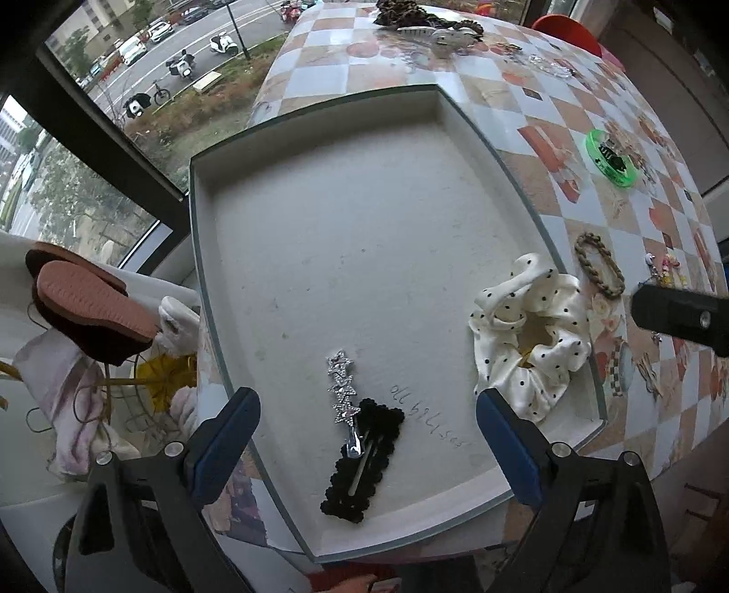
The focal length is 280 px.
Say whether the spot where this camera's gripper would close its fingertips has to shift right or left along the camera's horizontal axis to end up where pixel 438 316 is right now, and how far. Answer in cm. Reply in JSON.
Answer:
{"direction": "right", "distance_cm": 4.4}

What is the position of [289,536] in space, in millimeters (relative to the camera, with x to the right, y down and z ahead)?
(-56, 161, 148)

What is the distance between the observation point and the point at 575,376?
15.4 centimetres

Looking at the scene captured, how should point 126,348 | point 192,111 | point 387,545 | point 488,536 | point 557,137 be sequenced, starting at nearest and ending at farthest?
1. point 387,545
2. point 488,536
3. point 557,137
4. point 126,348
5. point 192,111

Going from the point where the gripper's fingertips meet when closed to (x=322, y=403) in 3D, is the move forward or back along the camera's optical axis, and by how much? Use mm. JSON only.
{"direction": "forward", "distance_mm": 31}

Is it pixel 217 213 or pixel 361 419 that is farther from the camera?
pixel 217 213

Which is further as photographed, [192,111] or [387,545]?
[192,111]

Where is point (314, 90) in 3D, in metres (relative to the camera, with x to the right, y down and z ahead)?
(-0.054, -0.222, 0.214)

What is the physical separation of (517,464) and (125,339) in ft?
1.549

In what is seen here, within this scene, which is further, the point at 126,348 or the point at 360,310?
the point at 126,348

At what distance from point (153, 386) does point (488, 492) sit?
33.61 inches

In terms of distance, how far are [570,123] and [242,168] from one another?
14.12 inches

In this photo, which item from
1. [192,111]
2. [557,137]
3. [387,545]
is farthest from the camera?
[192,111]

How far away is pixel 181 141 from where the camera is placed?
1162mm

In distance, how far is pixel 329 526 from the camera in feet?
0.473

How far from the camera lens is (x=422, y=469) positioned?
0.503 ft

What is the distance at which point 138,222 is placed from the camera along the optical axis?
0.681 m

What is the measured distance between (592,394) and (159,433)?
92.5 centimetres

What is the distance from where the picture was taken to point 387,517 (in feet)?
0.480

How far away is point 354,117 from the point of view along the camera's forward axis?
0.612 feet

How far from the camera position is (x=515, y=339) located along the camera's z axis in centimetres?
14.5

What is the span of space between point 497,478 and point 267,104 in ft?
1.226

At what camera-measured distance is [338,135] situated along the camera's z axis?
0.195m

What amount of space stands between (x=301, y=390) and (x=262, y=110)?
0.857 ft

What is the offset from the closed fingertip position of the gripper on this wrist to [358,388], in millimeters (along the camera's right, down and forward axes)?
(-5, 11, 32)

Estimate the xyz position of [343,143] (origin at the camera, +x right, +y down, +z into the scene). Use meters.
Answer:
(-0.019, -0.134, 0.195)

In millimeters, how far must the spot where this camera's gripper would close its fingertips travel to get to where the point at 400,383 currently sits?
39
